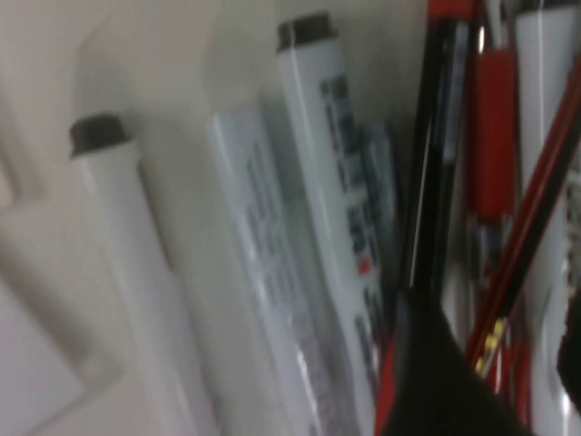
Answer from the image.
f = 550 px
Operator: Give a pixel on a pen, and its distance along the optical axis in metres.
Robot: (526, 228), 0.14 meters
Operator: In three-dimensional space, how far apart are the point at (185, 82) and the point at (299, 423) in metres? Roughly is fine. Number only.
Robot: 0.11
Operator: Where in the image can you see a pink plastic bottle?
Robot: not in frame
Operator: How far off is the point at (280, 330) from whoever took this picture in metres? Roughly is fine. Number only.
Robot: 0.16
